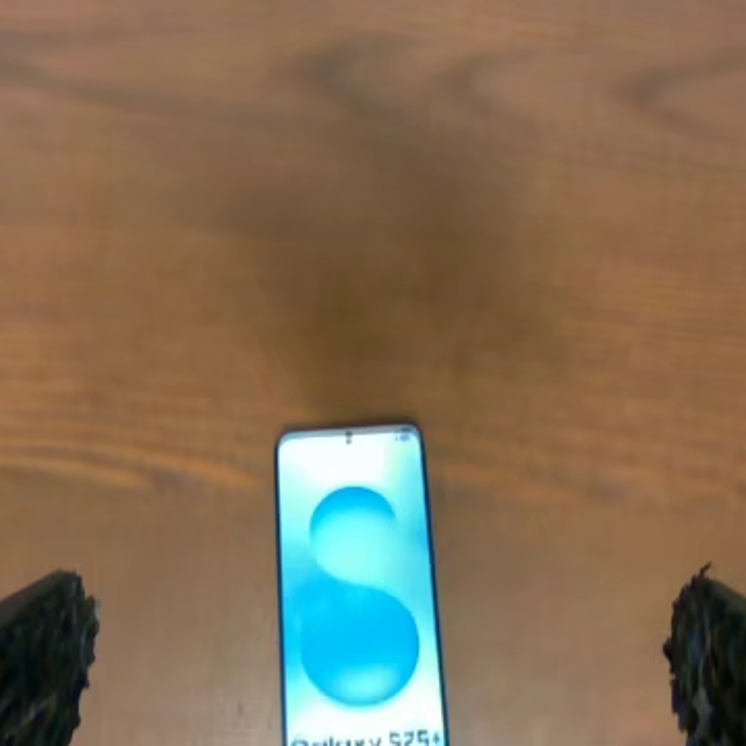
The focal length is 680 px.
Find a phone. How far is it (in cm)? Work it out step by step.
Location: (363, 655)
Edges: (280, 588), (434, 584)
Size in pixels = √((434 − 280)² + (588 − 584)²) = 154 px
Physical size ≈ 7.4 cm
Depth = focal length × physical size ÷ size in pixels = 680 × 7.4 ÷ 154 = 32.7 cm
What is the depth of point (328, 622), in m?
0.320
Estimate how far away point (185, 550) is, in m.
0.337
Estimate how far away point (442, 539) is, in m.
0.340
